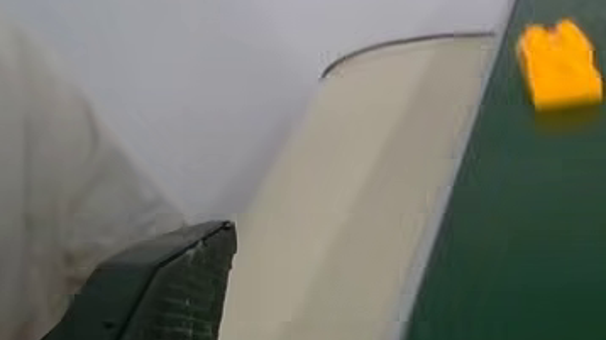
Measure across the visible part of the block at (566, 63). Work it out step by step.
Physical span ≈ 3.5 cm
Edge pixels: (524, 73), (595, 58)
Span in pixels = √((595 − 524)² + (73 − 58)²) = 73 px
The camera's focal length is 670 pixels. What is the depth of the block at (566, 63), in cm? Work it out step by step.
Depth = focal length × physical span ÷ span in pixels = 670 × 3.5 ÷ 73 = 32.1 cm
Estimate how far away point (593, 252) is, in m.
0.22
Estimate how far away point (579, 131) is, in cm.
28.4
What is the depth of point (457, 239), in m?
0.24
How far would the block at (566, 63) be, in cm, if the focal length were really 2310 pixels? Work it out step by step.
Depth = focal length × physical span ÷ span in pixels = 2310 × 3.5 ÷ 73 = 110.8 cm
